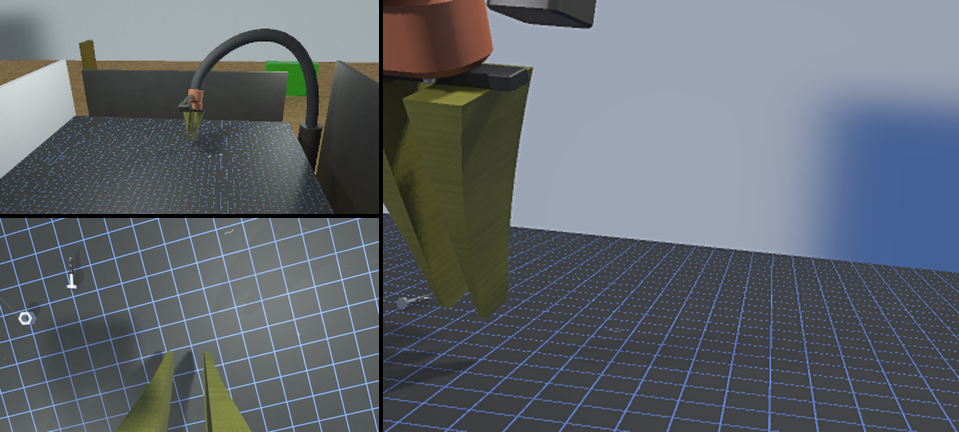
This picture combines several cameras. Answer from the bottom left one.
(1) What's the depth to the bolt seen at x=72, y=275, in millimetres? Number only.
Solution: 161
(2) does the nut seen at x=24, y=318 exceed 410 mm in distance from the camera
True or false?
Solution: false
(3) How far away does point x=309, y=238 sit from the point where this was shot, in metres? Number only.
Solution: 0.156
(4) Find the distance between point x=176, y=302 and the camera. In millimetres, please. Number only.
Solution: 163
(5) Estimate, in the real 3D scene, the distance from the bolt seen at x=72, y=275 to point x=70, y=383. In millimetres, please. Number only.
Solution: 85
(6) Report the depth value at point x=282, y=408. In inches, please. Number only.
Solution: 6.4
